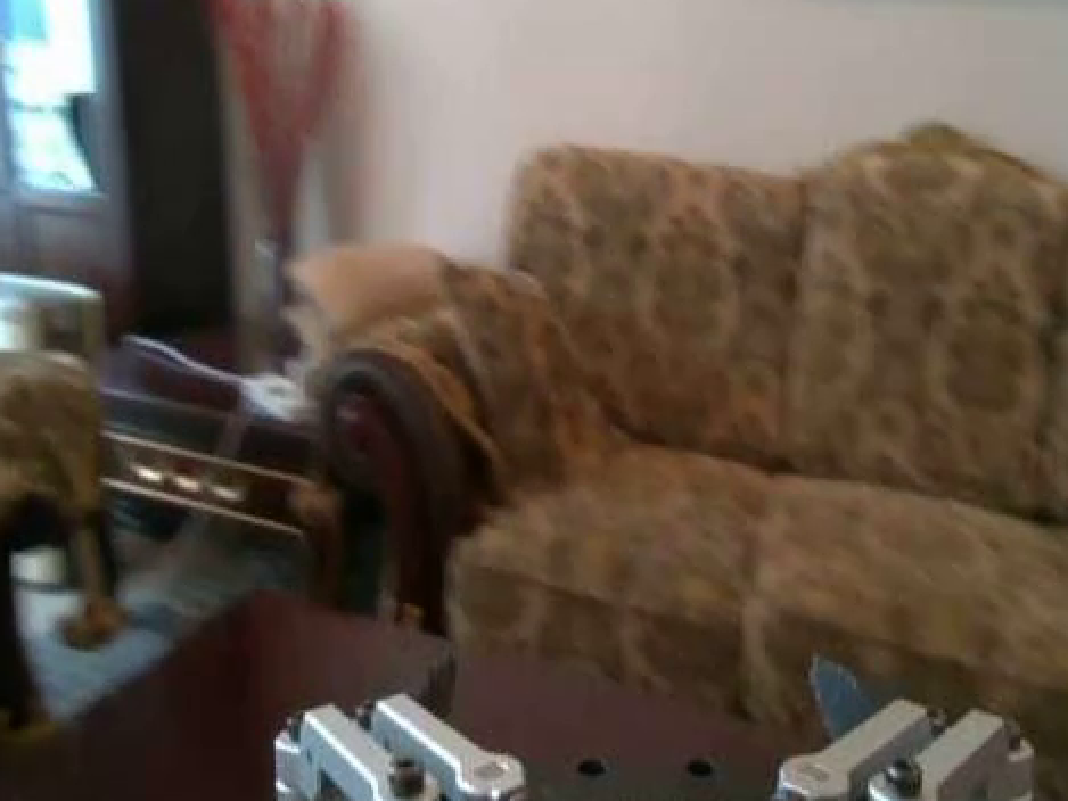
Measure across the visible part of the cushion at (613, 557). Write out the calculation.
Physical size ≈ 48.0 cm
Opposite edges: (485, 525), (746, 590)
Size in pixels = sqrt((746 - 485)^2 + (590 - 525)^2) = 269 px
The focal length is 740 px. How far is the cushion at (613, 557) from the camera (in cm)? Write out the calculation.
Depth = focal length * physical size / size in pixels = 740 * 48.0 / 269 = 132.0 cm
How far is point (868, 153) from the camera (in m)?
1.73
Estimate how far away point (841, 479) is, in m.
1.66
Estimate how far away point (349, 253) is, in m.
1.99
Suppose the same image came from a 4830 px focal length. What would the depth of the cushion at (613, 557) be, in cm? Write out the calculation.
Depth = focal length * physical size / size in pixels = 4830 * 48.0 / 269 = 861.9 cm
